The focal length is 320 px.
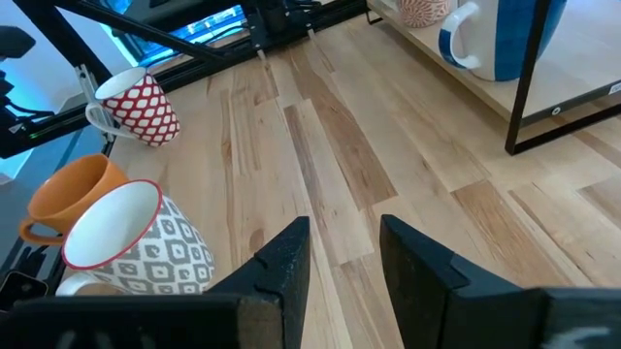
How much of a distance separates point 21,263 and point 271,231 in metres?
0.29

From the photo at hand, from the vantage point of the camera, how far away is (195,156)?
46.7 centimetres

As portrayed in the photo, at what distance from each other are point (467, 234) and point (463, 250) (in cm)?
1.6

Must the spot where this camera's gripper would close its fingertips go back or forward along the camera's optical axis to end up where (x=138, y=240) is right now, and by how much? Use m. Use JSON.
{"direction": "forward", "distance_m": 0.120}

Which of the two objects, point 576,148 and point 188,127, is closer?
point 576,148

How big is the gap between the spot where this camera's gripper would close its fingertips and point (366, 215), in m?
0.21

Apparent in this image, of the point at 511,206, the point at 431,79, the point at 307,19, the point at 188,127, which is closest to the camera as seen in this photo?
the point at 511,206

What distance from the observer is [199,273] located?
0.964ft

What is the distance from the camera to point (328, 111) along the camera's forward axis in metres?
0.45

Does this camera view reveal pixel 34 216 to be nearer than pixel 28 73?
Yes

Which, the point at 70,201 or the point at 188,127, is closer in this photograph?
the point at 70,201

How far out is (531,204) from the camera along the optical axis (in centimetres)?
27.1

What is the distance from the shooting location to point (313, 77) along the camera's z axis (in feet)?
1.71

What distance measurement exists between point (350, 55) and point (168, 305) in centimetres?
54.9

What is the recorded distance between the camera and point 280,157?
1.341 feet

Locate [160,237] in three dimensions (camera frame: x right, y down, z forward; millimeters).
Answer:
(-122, 49, 245)

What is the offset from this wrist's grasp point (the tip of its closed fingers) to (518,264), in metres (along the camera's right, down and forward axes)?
(0.146, 0.051, 0.133)

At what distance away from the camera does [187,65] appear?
0.66 metres

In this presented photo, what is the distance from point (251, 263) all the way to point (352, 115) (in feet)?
1.22

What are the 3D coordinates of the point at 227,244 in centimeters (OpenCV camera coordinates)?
(-9.6, 7.5, 33.8)

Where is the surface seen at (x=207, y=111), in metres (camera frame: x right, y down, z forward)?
(-0.191, -0.110, 0.547)

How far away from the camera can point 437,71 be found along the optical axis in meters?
0.44

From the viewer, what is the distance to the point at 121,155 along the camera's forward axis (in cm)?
53.2

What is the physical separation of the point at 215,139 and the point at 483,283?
0.47 m

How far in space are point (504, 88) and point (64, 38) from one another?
686 millimetres

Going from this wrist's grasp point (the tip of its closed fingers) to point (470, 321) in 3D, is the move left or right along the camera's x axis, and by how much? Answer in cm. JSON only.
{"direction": "right", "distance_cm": 1.6}

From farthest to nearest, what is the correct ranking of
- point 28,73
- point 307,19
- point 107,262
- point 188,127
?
point 28,73 > point 307,19 > point 188,127 > point 107,262
